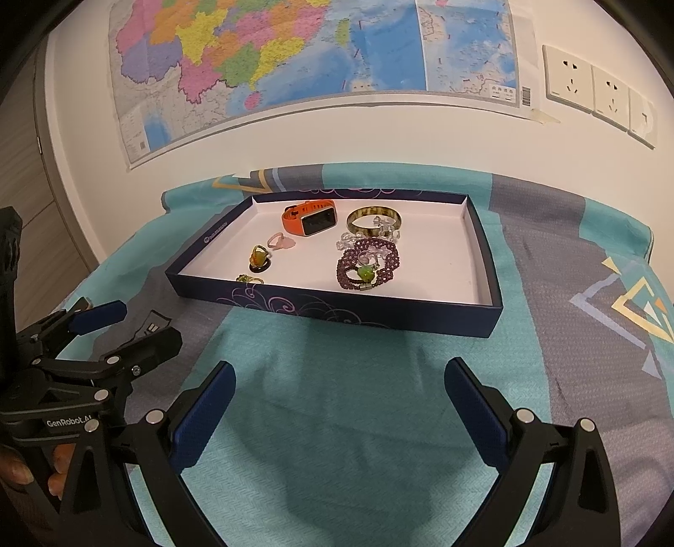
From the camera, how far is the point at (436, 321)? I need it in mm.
Roughly 160 mm

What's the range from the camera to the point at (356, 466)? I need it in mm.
Roughly 112 mm

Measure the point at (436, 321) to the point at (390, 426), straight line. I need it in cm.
Roughly 7.3 cm

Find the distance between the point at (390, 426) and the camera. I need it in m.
Roughly 0.128 m

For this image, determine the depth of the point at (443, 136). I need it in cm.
Roughly 29.2 cm

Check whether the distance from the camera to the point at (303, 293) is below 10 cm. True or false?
False

